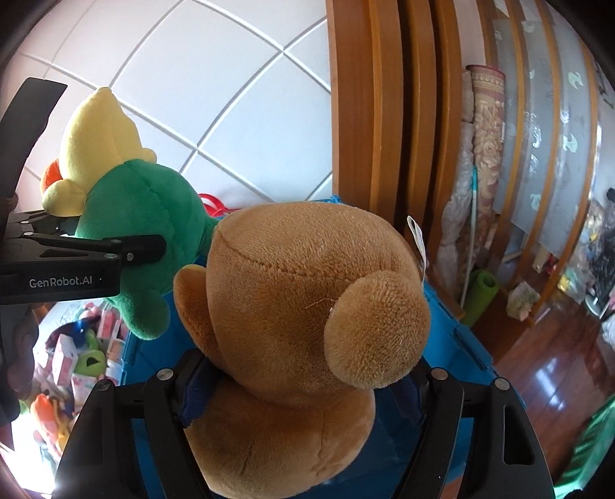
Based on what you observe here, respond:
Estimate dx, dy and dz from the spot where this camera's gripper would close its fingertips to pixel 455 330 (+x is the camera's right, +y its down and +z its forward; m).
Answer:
(0.177, 0.048, 0.100)

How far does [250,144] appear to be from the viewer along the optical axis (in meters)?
0.69

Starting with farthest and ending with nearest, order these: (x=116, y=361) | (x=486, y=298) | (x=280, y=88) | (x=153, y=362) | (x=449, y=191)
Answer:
(x=486, y=298) → (x=449, y=191) → (x=280, y=88) → (x=116, y=361) → (x=153, y=362)

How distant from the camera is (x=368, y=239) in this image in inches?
2.78

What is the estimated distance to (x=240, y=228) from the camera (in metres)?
0.07

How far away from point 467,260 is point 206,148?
1.27 m

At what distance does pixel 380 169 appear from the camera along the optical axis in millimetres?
686

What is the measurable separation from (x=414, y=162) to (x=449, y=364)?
0.68 m

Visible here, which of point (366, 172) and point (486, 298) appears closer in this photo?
point (366, 172)

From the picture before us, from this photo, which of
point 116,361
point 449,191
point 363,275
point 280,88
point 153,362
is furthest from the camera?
point 449,191

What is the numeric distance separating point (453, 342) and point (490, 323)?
3.977 ft

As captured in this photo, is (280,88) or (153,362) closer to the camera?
(153,362)

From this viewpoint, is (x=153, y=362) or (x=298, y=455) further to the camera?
(x=153, y=362)

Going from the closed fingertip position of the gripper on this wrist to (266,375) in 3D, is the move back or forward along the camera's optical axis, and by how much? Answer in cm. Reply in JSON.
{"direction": "back", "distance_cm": 5.6}

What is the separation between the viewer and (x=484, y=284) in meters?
1.05

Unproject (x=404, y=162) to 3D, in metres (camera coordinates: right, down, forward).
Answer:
(0.344, -0.337, 0.714)

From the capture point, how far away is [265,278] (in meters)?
0.07

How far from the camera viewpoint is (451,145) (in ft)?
2.22

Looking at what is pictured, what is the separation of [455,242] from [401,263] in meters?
1.19

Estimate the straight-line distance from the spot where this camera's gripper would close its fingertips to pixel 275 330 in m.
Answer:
0.06

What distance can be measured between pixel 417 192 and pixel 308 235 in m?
0.84

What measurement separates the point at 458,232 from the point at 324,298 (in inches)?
45.47

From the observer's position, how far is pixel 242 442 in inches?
2.77

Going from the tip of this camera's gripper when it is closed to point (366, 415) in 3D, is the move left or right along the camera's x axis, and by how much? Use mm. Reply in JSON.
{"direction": "right", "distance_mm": 27}

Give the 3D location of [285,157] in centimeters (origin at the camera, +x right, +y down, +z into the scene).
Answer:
(-6.7, -34.6, 74.3)

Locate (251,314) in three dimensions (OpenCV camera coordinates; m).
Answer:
(-0.016, 0.017, 0.069)

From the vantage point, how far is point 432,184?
796 millimetres
